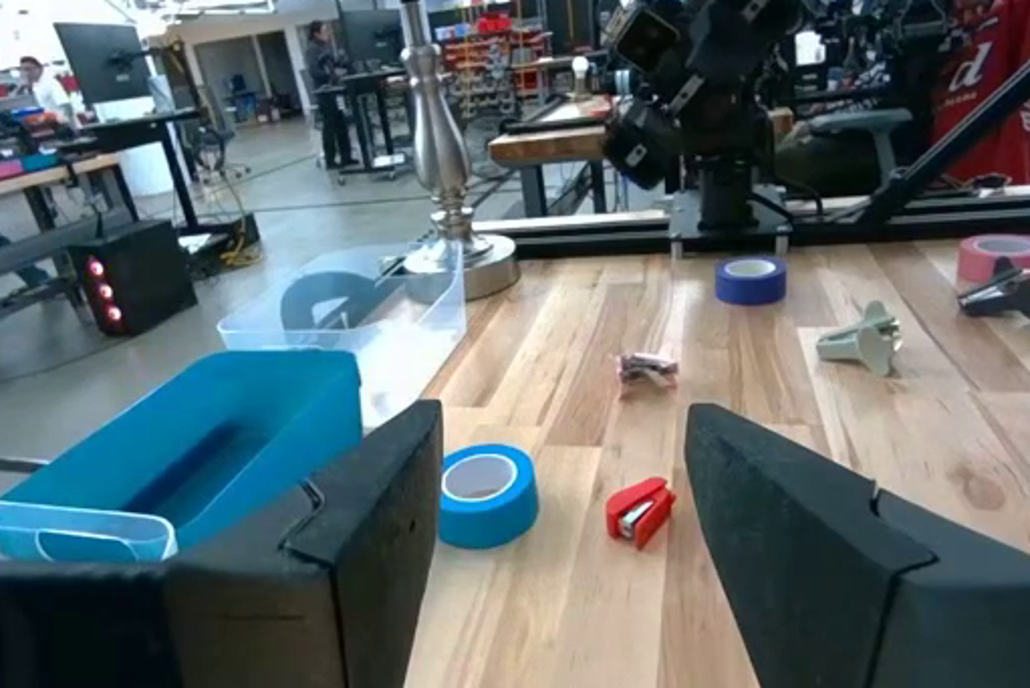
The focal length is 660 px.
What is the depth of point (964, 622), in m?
0.050
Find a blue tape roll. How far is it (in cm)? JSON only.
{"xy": [488, 473], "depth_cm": 37.9}
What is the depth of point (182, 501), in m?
0.426
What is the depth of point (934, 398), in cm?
42.1
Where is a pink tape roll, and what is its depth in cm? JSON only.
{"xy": [1024, 251], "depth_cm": 51.6}
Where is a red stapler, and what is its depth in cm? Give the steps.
Location: (639, 505)
Edges: (614, 537), (663, 478)
Apparent size = √((663 − 614)² + (537 − 478)²) = 77 px
True size ≈ 4.2 cm
Depth = focal length × true size ÷ apparent size = 660 × 4.2 ÷ 77 = 36.0 cm
